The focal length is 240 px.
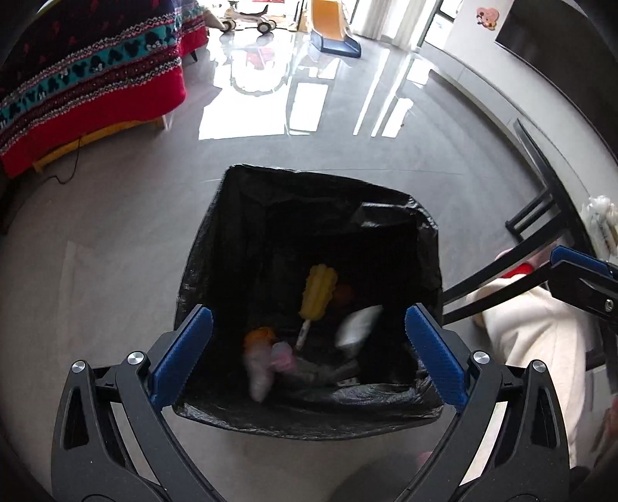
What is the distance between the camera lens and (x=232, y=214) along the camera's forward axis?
13.18 inches

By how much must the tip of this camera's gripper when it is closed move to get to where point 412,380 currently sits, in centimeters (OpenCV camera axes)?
(13.5, 14.2, 12.9)

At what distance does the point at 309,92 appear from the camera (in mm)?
943

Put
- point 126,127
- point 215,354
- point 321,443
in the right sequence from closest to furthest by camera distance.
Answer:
point 215,354, point 321,443, point 126,127

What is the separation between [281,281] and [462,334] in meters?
0.475

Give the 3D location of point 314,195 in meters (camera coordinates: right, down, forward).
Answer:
(0.006, -0.079, 0.362)

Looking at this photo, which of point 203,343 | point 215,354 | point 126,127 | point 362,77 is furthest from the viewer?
point 362,77

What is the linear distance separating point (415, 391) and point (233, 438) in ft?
1.071

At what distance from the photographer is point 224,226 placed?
321mm

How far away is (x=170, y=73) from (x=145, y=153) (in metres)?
0.266

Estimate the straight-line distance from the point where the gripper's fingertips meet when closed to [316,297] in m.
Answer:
0.305

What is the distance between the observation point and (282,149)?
68.7cm

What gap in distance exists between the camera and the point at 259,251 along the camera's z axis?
16.03 inches

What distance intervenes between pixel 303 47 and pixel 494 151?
5.337ft

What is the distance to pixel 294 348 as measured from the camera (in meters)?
0.391

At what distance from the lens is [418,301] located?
0.320 meters

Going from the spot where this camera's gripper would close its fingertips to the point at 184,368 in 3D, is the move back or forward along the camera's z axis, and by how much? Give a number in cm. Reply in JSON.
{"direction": "back", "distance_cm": 5.7}

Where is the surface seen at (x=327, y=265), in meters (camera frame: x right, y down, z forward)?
(0.032, 0.035, 0.458)

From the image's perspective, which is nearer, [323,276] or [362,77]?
[323,276]

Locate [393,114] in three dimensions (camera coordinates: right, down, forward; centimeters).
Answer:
(40.3, -64.9, 99.1)

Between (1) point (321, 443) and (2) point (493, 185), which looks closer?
(1) point (321, 443)

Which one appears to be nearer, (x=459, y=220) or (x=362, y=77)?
(x=459, y=220)

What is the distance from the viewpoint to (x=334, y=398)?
274 millimetres

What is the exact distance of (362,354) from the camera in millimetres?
401

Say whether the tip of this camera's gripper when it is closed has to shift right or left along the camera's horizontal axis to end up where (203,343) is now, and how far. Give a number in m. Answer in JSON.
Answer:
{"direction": "left", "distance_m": 0.048}

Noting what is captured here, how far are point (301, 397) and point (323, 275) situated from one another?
0.224 meters

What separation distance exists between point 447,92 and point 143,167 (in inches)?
96.11
